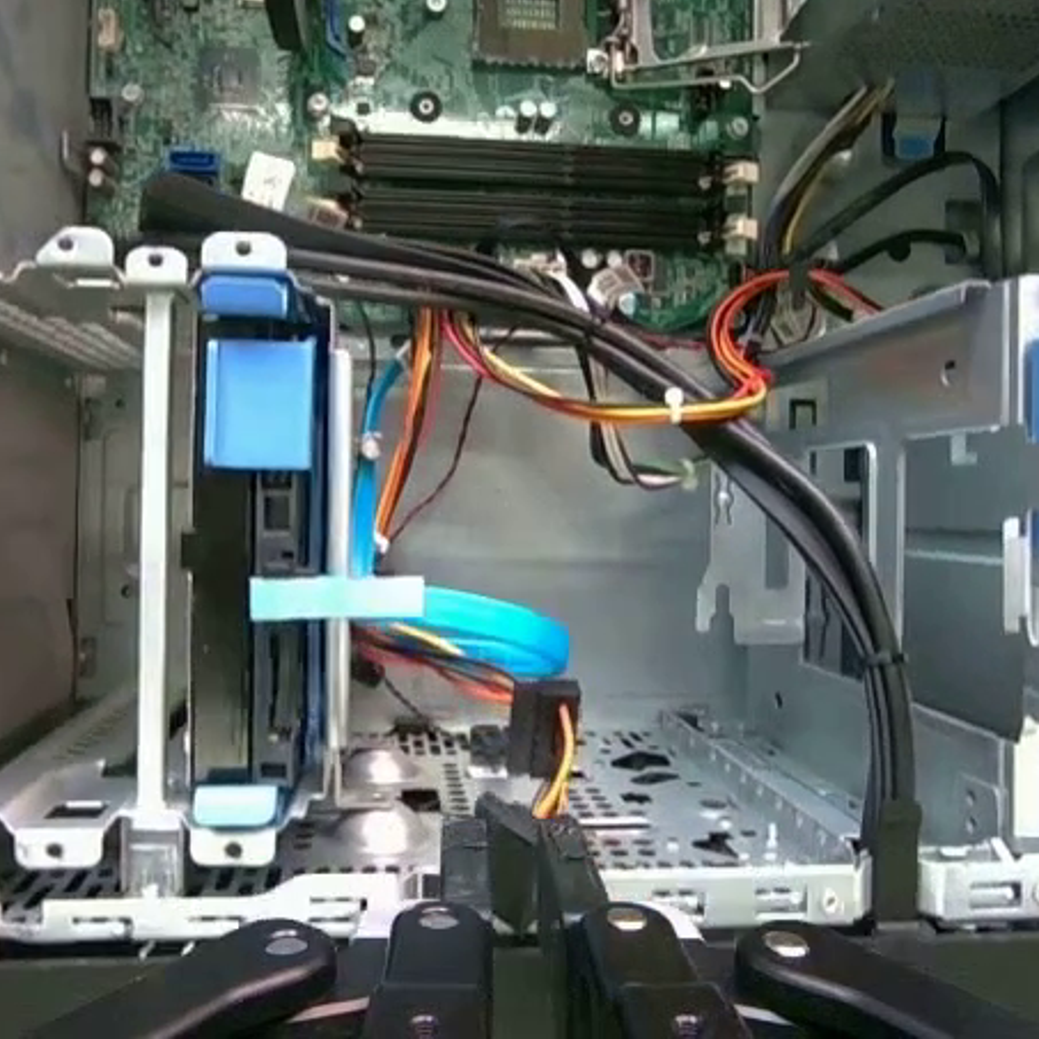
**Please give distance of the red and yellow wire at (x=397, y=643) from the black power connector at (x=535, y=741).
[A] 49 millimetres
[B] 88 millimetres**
A

